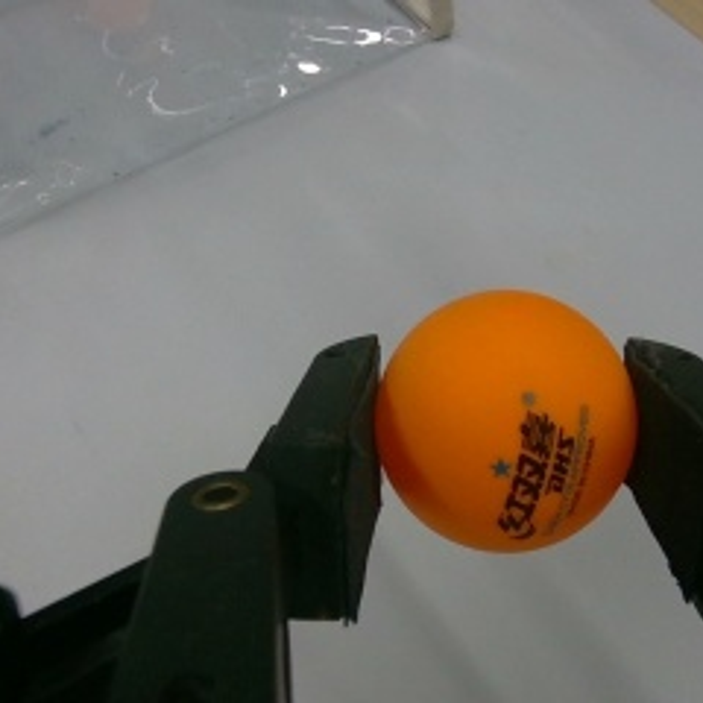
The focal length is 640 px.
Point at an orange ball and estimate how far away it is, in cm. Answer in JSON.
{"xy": [505, 414], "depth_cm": 6.9}
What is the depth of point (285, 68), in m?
0.258
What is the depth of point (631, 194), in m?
0.244
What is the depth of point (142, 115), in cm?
24.0
